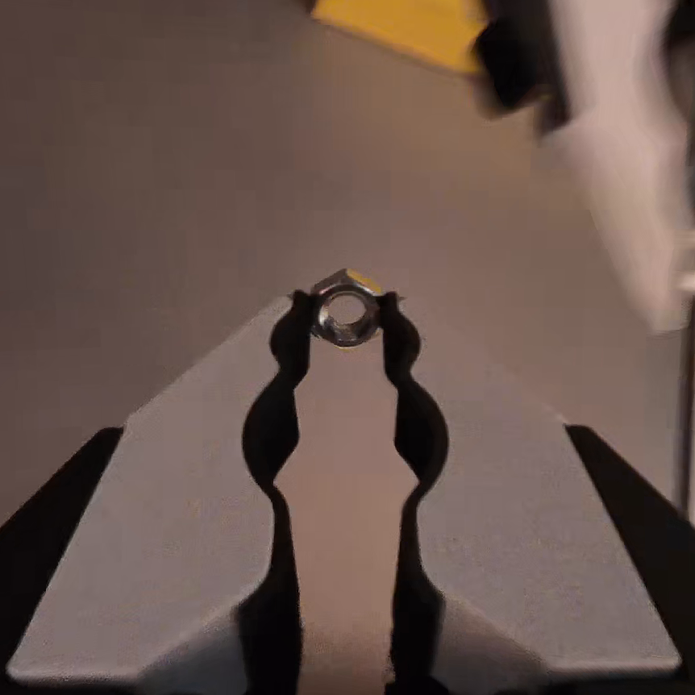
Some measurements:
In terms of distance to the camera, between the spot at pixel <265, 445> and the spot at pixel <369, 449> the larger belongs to the spot at pixel <369, 449>.
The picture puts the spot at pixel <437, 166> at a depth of 409 millimetres.
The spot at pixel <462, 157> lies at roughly 417 millimetres from the camera.
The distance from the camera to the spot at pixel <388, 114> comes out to 402 millimetres.
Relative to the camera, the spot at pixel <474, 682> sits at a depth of 70 millimetres.
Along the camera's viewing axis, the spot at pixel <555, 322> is 423 millimetres out.
